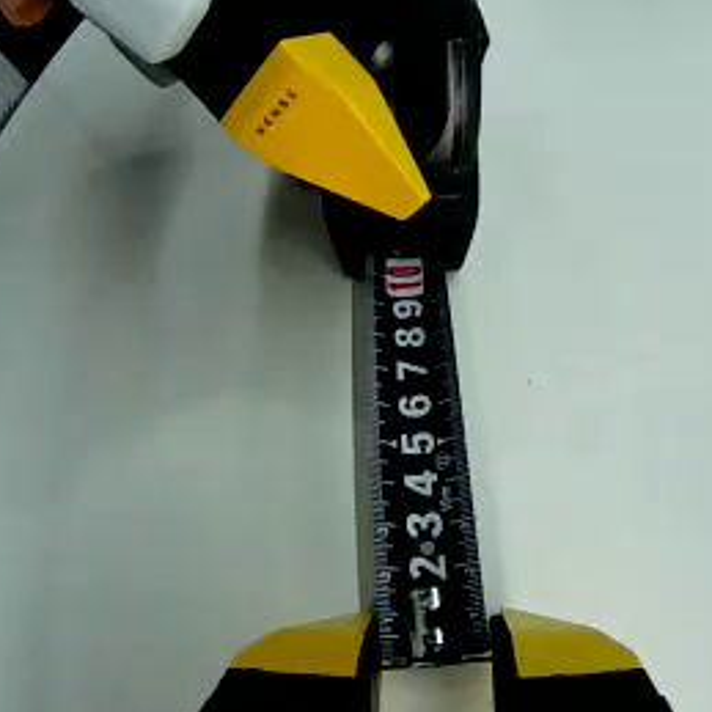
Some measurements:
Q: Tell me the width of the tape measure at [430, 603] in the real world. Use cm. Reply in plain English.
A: The tape measure at [430, 603] is roughly 2.3cm across.
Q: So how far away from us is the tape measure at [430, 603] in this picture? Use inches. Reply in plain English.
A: The camera is separated from the tape measure at [430, 603] by 4.5in.
